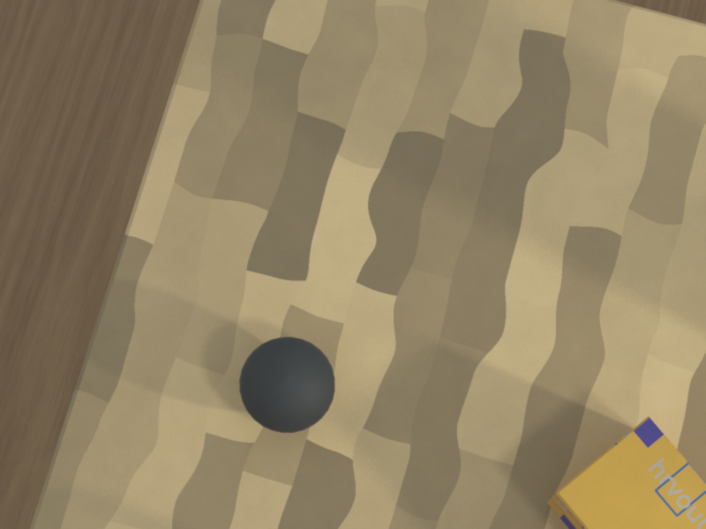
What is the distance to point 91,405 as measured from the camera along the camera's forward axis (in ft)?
2.70

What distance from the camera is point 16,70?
1.66m

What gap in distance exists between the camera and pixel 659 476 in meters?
0.78

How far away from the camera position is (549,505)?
812 mm

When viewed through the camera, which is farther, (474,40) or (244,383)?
(474,40)

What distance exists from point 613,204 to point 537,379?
0.09 metres

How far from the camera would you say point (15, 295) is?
1.61 m

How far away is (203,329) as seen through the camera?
32.68 inches

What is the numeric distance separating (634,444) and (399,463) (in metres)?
0.10

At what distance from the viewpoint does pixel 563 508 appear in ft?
2.58

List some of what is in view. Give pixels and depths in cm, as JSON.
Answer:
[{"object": "ball", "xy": [287, 384], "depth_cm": 78.4}]

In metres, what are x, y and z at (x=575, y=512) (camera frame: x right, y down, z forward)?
(0.089, 0.099, 0.774)

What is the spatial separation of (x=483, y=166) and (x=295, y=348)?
0.406ft

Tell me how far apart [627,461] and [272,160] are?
0.20m

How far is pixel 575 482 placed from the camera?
0.78 m

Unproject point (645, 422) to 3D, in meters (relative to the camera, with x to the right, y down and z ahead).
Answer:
(0.118, 0.064, 0.782)

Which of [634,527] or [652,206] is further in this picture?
[652,206]

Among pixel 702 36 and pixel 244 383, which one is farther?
pixel 702 36
